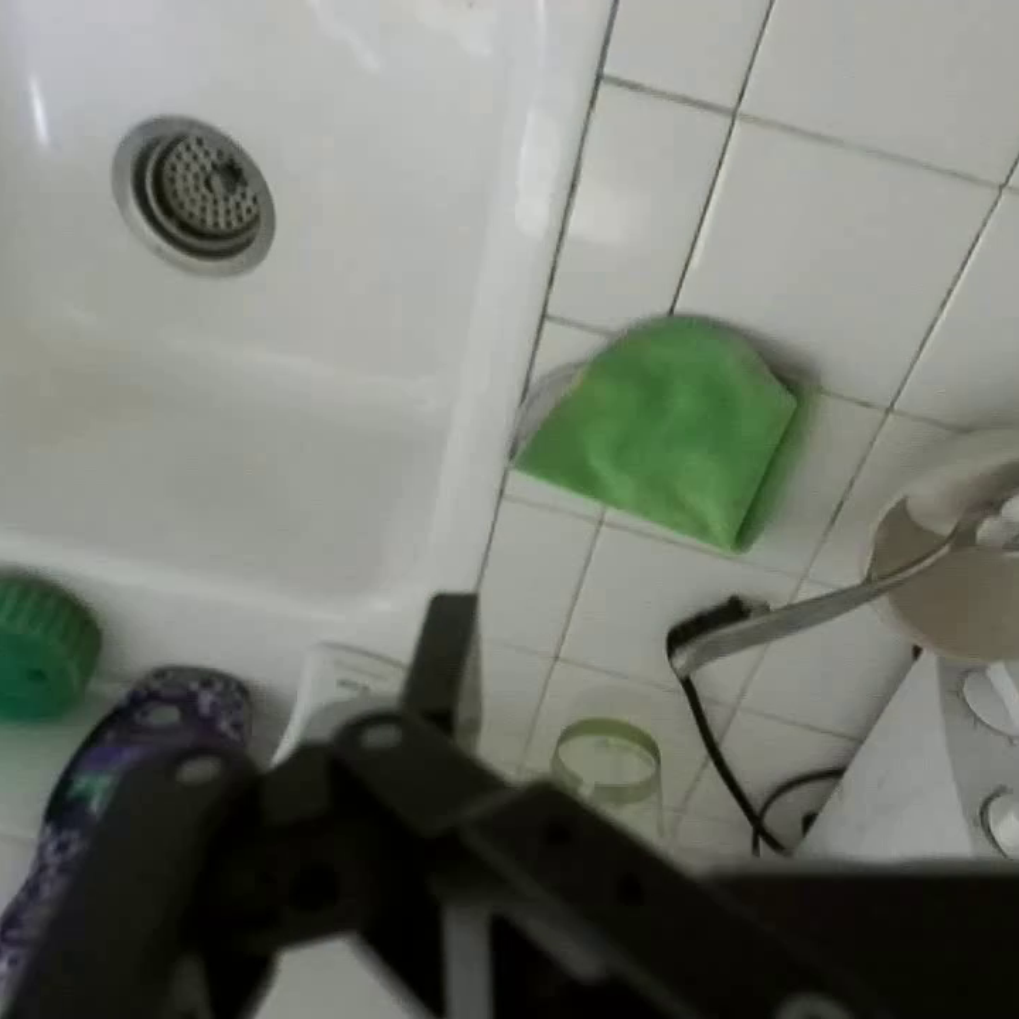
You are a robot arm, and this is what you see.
How wide is the green cloth from the gripper's point of view?
Options: 166 mm | 71 mm | 109 mm | 255 mm
109 mm
Need depth of the green cloth from the camera.
Options: 488 mm | 700 mm | 1004 mm
488 mm
